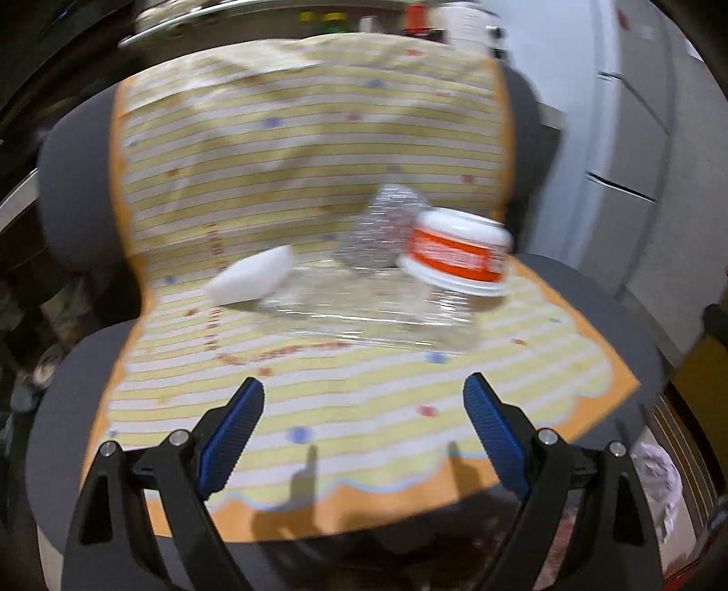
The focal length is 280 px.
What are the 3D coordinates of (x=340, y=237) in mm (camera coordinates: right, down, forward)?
(-32, -96, 380)

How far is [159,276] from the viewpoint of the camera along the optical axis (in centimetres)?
33.2

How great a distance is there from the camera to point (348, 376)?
0.756 feet

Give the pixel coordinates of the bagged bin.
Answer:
(657, 473)

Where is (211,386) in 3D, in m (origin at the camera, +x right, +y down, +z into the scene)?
(-0.140, 0.072, 0.225)

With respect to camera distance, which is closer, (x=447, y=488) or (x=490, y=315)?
(x=447, y=488)

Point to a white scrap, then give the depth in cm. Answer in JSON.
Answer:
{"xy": [250, 277], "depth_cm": 27.6}

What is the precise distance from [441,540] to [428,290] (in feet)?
0.771

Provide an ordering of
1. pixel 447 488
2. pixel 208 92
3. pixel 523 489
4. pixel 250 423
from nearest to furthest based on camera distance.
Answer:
pixel 523 489
pixel 250 423
pixel 447 488
pixel 208 92

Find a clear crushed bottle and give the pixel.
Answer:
(364, 309)

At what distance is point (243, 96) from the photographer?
0.247m

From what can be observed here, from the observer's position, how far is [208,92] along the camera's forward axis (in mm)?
233

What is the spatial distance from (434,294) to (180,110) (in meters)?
0.391

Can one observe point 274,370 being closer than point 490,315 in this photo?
Yes

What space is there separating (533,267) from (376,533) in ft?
1.399

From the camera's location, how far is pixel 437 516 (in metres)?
0.140

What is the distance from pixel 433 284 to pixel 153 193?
0.371m

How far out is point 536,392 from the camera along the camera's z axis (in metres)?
0.214

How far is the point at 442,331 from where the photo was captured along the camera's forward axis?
0.280 m

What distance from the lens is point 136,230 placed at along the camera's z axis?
0.279 m

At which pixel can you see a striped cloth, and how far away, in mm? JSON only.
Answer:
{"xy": [319, 150], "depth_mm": 299}

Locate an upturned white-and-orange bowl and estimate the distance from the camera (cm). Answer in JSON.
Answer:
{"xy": [457, 257], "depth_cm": 28.6}

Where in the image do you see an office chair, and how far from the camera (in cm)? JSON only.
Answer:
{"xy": [604, 318], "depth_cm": 28.4}
